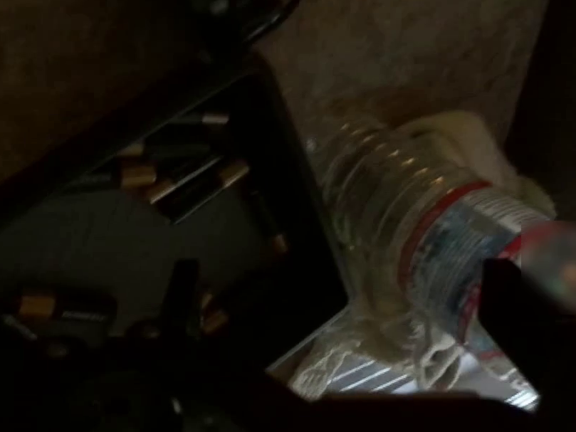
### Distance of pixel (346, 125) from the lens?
About 295 mm

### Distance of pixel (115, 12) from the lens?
About 201 mm

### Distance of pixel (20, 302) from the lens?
About 230 mm

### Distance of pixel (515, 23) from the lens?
About 328 mm

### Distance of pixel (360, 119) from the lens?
About 299 mm

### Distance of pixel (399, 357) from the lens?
About 318 mm

